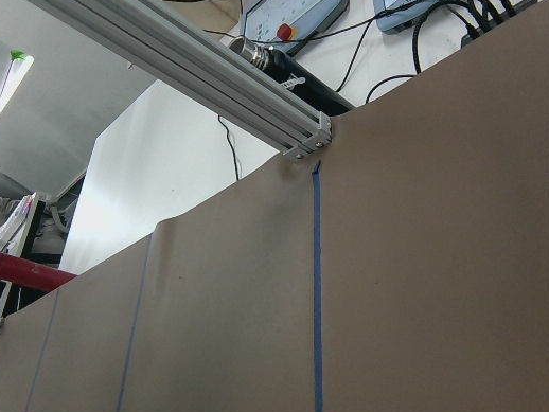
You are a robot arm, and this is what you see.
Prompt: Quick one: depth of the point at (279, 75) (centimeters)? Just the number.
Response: 57.9

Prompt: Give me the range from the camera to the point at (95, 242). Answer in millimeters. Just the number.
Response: 1361

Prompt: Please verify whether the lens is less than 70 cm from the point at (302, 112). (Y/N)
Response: Y

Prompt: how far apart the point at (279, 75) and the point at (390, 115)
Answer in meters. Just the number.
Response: 0.145

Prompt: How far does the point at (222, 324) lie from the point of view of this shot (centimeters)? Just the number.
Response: 60.6

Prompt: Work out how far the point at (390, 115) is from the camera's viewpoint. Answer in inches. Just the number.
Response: 20.3

